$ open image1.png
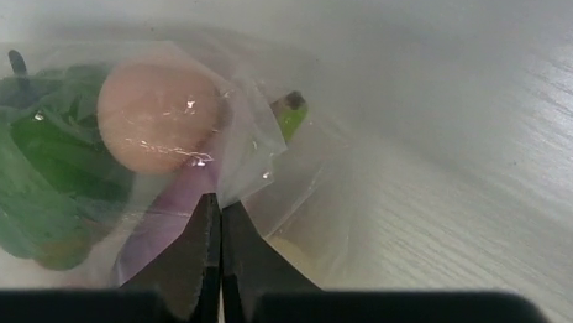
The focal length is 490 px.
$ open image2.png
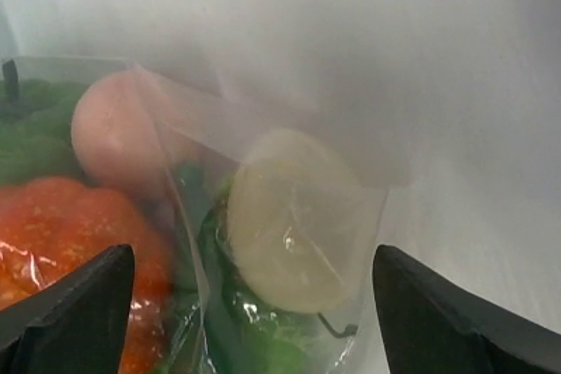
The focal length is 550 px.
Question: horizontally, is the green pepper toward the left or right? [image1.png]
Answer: left

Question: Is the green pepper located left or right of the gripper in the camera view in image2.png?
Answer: left

